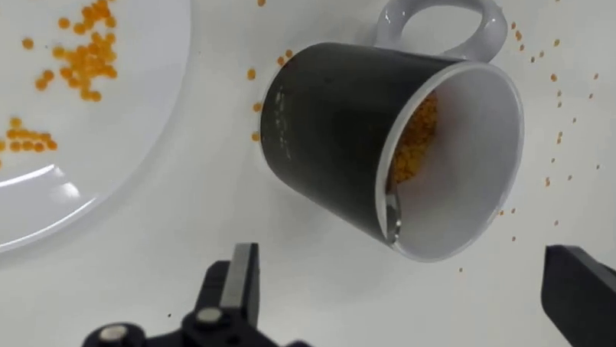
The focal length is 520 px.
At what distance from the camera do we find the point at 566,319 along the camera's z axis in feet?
0.484

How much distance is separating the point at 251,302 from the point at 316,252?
0.672ft

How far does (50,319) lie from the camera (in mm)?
244

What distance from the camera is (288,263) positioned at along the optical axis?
31.9 centimetres

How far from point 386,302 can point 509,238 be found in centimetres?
14.1

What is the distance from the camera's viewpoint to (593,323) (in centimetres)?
13.4

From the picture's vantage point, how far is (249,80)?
10.55 inches

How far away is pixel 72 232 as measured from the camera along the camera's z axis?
9.36 inches

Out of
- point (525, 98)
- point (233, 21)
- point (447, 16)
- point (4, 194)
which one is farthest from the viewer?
point (525, 98)

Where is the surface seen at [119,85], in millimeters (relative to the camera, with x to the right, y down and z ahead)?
(-81, -38, 226)

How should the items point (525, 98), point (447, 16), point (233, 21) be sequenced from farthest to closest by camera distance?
1. point (525, 98)
2. point (447, 16)
3. point (233, 21)

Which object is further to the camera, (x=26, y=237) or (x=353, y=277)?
(x=353, y=277)

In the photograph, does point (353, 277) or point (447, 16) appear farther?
point (353, 277)

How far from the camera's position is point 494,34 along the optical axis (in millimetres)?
233

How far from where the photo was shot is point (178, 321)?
0.936 feet

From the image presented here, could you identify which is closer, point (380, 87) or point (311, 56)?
point (380, 87)

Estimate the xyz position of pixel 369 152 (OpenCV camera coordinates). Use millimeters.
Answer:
(24, -8, 206)

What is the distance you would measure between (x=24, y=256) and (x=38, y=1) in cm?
10.8

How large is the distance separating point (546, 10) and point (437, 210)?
0.212m

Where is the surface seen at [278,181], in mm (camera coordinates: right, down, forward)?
(-17, 5, 297)

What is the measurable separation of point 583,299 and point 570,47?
33.6 centimetres

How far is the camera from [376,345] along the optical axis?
395mm

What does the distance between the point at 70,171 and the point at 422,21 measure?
21.8 centimetres
